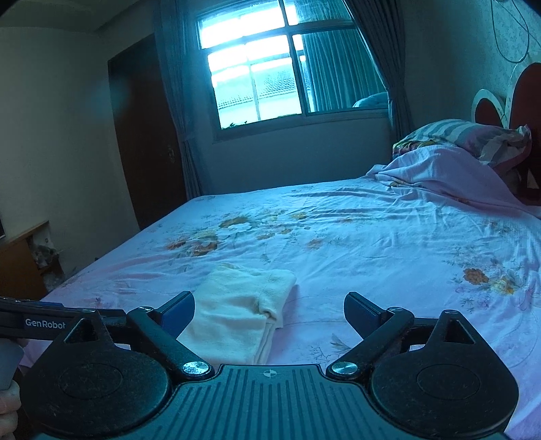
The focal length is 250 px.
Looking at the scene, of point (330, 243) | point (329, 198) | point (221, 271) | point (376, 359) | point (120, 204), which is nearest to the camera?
point (376, 359)

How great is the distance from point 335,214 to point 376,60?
1652 millimetres

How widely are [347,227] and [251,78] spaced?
2.020 m

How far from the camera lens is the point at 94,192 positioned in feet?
7.383

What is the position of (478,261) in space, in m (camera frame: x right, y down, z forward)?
(0.471, 0.085, 0.425)

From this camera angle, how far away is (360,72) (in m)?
1.978

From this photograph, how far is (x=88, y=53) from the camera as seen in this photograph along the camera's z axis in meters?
1.968

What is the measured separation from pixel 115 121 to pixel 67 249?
1.543m

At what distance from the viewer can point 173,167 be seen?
2.410 m

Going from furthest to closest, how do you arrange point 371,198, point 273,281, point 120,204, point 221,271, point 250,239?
point 120,204, point 371,198, point 250,239, point 221,271, point 273,281

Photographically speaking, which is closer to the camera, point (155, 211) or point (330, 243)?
point (330, 243)

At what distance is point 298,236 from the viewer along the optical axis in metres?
0.755

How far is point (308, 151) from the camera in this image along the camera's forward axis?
2102 millimetres

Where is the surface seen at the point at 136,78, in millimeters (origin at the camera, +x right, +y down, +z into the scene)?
(-1453, -1567, 2186)

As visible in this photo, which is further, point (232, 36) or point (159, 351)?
point (232, 36)

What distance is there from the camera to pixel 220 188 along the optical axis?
2366 millimetres

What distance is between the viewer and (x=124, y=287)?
634 millimetres

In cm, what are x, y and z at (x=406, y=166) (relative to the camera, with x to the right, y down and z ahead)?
(62.4, -25.3, 103.0)

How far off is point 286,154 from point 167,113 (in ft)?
4.157

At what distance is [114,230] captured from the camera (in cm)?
248.3

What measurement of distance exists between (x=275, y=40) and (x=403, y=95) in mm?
1262

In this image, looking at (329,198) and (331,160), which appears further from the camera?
(331,160)

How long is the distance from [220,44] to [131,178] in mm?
1780
